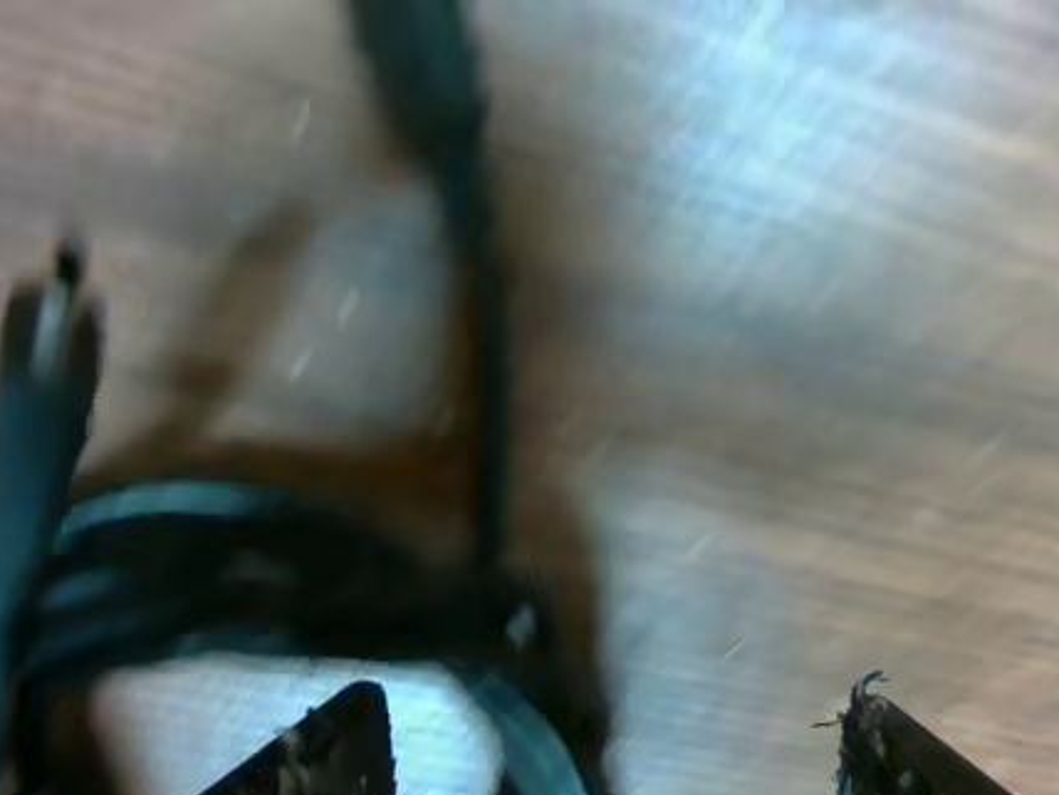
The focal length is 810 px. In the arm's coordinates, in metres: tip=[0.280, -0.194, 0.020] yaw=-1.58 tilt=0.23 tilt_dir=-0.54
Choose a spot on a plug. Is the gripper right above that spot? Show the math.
Plug: pixel (43, 347)
Going straight down, the gripper lands at: (600, 620)
Gap right in the image: about -0.071 m
Gap up in the image: about 0.043 m
Image right, in the arm's axes = (cos(yaw), sin(yaw)) = (cos(-1.58), sin(-1.58)) = (-0.009, -1.000)
Image up, in the arm's axes = (-sin(yaw), cos(yaw)) = (1.000, -0.009)
Move = gap right * image right + gap up * image up = -0.071 * (-0.009, -1.000) + 0.043 * (1.000, -0.009) = (0.044, 0.071) m
Target = tip + move = (0.280, -0.194) + (0.044, 0.071) = (0.324, -0.123) m
Distance to move = sqrt(0.044^2 + 0.071^2) = 0.084 m
Lined up (within 0.02 m)? 0.084 >= 0.02, so no
